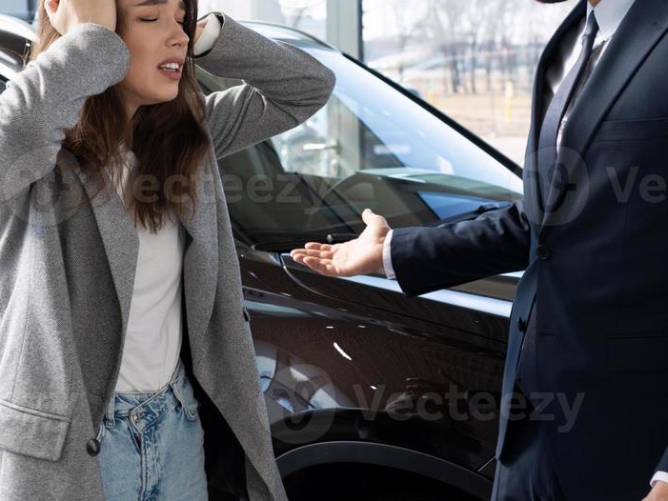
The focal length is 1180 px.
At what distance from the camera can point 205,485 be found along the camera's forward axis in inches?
73.5

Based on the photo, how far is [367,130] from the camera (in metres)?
2.85

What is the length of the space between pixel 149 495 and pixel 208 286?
1.05ft

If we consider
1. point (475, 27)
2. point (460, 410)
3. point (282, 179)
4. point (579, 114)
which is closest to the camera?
point (579, 114)

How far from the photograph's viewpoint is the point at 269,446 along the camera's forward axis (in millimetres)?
1850

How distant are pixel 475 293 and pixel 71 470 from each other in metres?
0.81

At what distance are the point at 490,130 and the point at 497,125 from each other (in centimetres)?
5

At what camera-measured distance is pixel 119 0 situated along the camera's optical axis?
1.66m

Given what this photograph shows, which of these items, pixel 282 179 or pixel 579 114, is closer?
pixel 579 114

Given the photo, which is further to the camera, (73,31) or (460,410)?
(460,410)

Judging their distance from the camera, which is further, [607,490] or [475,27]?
[475,27]

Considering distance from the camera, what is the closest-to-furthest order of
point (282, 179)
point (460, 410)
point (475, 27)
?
1. point (460, 410)
2. point (282, 179)
3. point (475, 27)

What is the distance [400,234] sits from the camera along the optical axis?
1887 millimetres

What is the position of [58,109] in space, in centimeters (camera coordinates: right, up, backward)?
(-36, 19, -155)

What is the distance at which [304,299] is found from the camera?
7.15 feet

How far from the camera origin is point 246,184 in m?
2.53

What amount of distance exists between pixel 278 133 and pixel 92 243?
19.4 inches

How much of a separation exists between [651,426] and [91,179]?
835 millimetres

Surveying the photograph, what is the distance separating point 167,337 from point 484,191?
1162 millimetres

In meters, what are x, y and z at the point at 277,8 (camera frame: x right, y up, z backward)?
(-0.29, 1.23, -5.98)

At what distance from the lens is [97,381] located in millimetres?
1670

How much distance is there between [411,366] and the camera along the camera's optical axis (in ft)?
6.67

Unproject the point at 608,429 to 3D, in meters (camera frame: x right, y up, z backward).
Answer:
(0.36, -0.23, -1.53)
